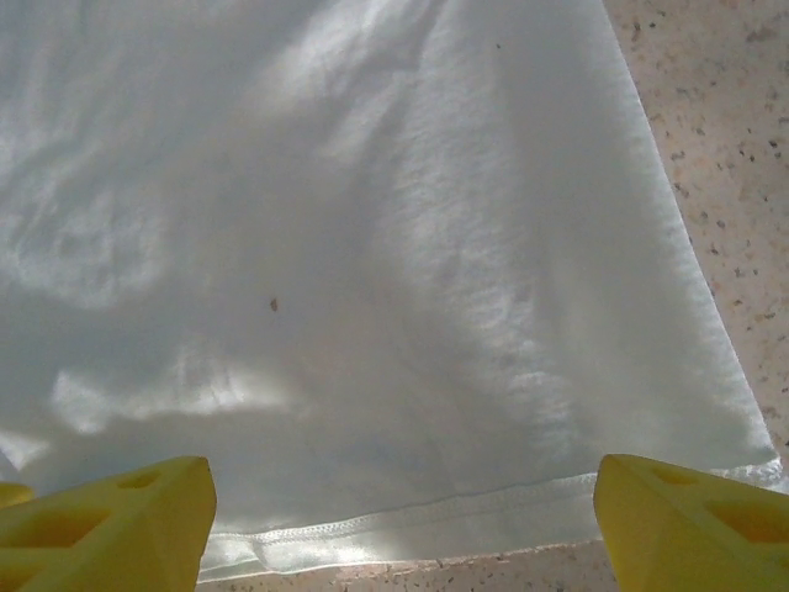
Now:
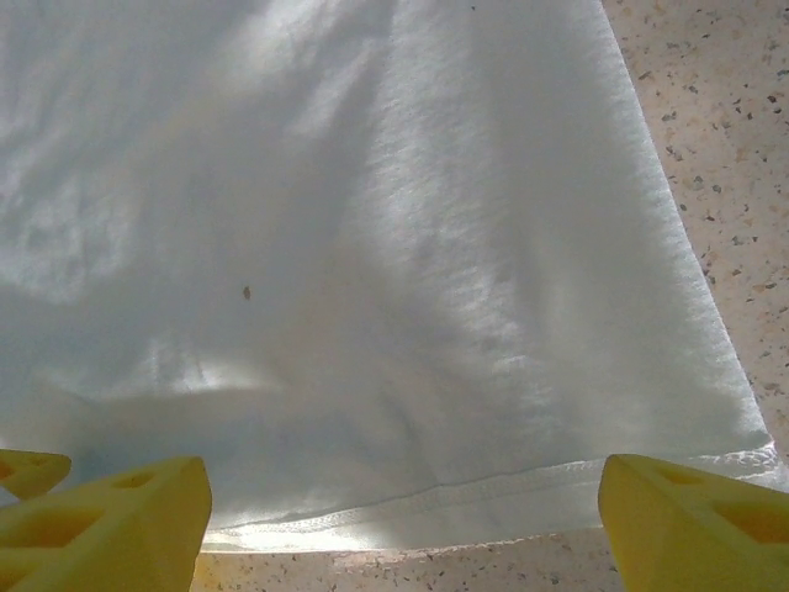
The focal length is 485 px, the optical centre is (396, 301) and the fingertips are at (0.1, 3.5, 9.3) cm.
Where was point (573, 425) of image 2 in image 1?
[589, 439]
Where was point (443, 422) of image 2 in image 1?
[461, 436]
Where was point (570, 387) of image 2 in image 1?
[586, 403]
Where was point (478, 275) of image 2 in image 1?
[499, 295]
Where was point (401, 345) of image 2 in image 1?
[423, 361]
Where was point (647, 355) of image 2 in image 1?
[661, 373]
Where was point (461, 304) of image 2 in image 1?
[482, 321]
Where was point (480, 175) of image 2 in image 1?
[501, 201]
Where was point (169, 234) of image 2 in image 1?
[200, 246]
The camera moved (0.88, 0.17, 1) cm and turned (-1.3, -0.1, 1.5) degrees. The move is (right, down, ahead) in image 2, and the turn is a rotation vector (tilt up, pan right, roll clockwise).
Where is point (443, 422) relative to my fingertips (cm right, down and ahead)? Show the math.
In image 1: (461, 436)
Lens distortion: small
With the camera's turn undone = (461, 436) rotated by (1.3, 0.1, -1.5) degrees = (465, 423)
Shift in x = 465 - 443 = 22 px
Pixels from centre = 465 - 396 = 69 px
Depth = (focal length * move right - pixels from centre * move ahead) / shift = (485 * 0.88 - 69 * 1) / 22 = (426.8 - 69) / 22 = 357.8 / 22 = 16.3 cm
Right of the camera = (x - centre x) * depth / focal length = (443 - 396) * 16.3 / 485 = 1.6 cm
Down from the camera = (y - centre y) * depth / focal length = (422 - 301) * 16.3 / 485 = 4.1 cm
From the fingertips = (right, down, depth) - fingertips = (1.6, 4.1, 16.3) - (0.1, 3.5, 9.3) = (1.5, 0.6, 7.0) cm
Between the fingers? no
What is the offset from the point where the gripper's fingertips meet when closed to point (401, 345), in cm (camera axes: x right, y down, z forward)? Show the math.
In image 1: (423, 361)
Lens distortion: small
With the camera's turn undone = (423, 361) rotated by (1.3, 0.1, -1.5) degrees = (425, 349)
Shift in x = 425 - 401 = 24 px
Pixels from centre = 425 - 396 = 29 px
Depth = (focal length * move right - pixels from centre * move ahead) / shift = (485 * 0.88 - 29 * 1) / 24 = (426.8 - 29) / 24 = 397.8 / 24 = 16.6 cm
Right of the camera = (x - centre x) * depth / focal length = (401 - 396) * 16.6 / 485 = 0.2 cm
Down from the camera = (y - centre y) * depth / focal length = (345 - 301) * 16.6 / 485 = 1.5 cm
From the fingertips = (right, down, depth) - fingertips = (0.2, 1.5, 16.6) - (0.1, 3.5, 9.3) = (0.1, -2.0, 7.3) cm
Between the fingers? no
